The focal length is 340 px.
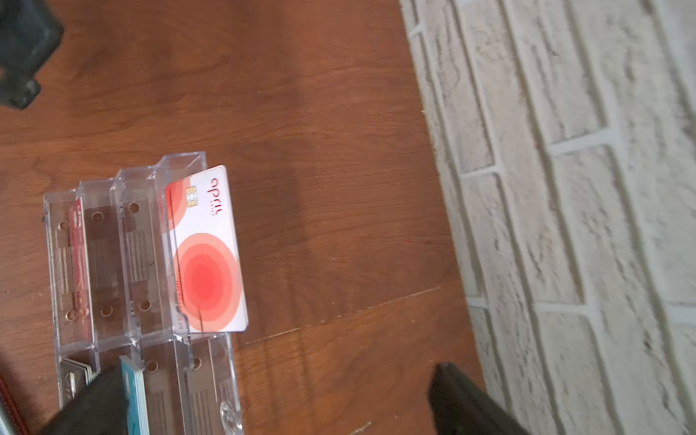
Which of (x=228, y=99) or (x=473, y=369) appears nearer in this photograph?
(x=228, y=99)

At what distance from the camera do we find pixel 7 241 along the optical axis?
7.93 inches

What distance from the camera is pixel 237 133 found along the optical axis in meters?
0.306

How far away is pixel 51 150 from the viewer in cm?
22.0

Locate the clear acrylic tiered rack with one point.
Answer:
[106, 261]

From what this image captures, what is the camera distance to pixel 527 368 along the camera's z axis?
1.340 feet

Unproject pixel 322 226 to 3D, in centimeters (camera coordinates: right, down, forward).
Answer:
(-2.9, 0.8, 34.6)

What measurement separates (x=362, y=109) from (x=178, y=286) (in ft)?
0.907

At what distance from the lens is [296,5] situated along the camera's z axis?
1.183 ft

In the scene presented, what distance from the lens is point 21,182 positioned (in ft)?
0.684

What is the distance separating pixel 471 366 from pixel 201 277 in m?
0.345

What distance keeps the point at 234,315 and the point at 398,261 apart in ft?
0.779

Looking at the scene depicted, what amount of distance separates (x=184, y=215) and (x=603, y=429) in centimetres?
39.9

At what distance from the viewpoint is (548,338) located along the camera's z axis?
0.388 m

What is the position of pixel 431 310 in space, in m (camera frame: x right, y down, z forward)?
(0.085, 0.093, 0.408)

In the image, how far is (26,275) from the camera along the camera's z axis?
206mm

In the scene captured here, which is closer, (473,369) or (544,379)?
(544,379)

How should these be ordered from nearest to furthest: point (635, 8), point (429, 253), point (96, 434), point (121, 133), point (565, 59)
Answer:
point (96, 434), point (121, 133), point (635, 8), point (565, 59), point (429, 253)
